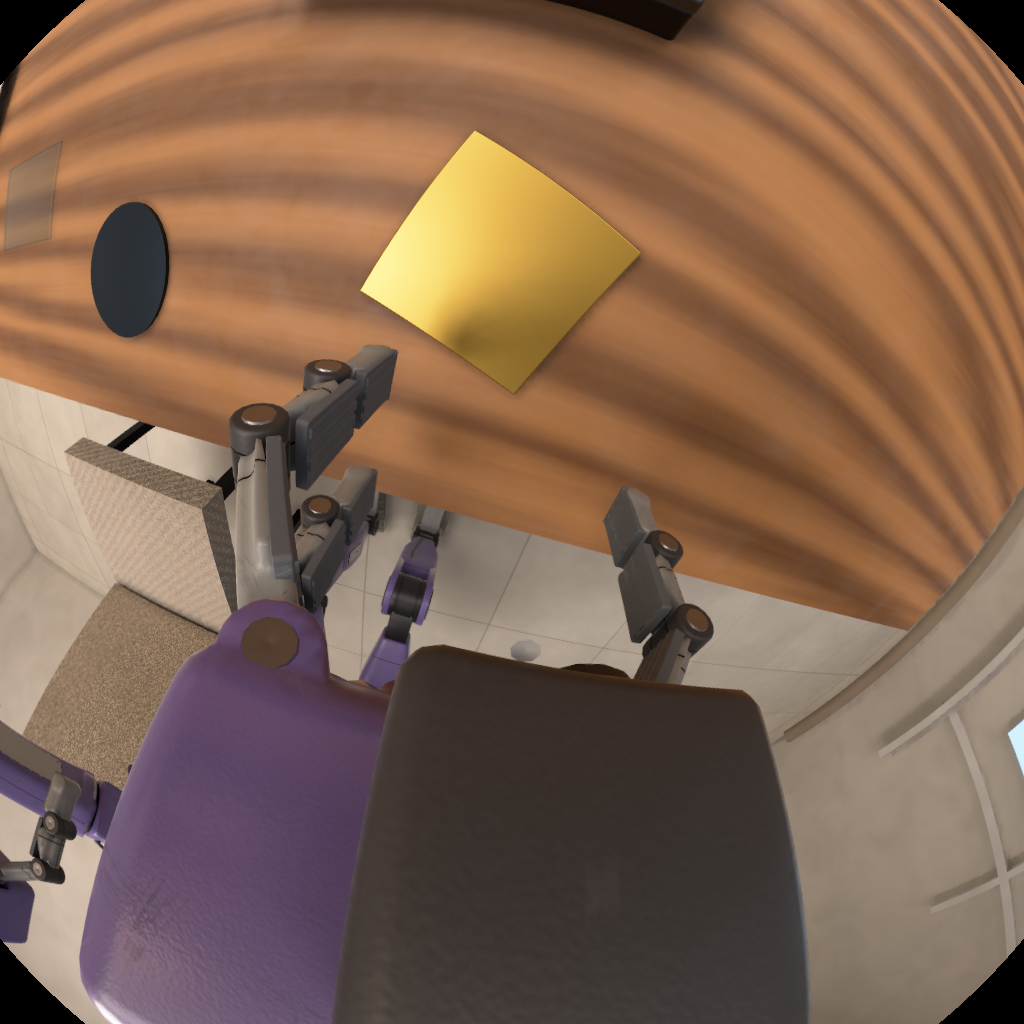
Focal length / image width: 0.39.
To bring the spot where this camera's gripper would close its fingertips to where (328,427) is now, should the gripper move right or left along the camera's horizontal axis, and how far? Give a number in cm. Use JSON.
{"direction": "left", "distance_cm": 4.2}

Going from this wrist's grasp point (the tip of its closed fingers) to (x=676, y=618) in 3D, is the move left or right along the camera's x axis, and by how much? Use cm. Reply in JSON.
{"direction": "right", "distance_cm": 5.4}

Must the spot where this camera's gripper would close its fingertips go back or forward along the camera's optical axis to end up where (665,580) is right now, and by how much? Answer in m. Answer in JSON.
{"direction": "back", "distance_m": 0.030}

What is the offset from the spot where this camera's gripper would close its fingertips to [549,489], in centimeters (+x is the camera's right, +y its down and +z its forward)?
(2.6, -0.2, 6.6)

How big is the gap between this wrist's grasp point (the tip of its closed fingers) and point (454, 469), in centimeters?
6.8

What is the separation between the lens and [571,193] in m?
0.130

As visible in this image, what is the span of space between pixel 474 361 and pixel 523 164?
94 mm

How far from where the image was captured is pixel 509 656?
65.33 inches

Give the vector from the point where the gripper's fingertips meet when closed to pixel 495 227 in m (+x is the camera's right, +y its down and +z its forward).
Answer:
(-0.002, -0.108, -0.015)

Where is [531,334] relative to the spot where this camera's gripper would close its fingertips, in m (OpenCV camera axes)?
(0.014, -0.069, 0.013)

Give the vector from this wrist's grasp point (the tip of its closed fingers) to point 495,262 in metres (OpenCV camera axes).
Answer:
(-0.002, -0.096, -0.006)

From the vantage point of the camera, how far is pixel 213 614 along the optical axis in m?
0.771

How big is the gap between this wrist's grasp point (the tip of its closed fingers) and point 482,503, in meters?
0.075

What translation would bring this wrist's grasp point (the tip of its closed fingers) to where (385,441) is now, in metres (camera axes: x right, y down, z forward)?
(-0.063, -0.027, 0.052)

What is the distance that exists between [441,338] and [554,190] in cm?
8.4

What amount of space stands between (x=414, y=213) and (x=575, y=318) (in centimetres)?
8.5

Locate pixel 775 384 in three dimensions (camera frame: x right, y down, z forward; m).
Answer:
(0.139, -0.067, 0.173)

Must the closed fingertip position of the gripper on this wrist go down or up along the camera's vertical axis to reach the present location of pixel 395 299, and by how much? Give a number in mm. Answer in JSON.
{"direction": "up", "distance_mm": 85}

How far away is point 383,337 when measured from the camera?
17.2cm

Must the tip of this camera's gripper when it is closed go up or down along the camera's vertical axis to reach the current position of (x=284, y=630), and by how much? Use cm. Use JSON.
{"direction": "down", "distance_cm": 2.5}
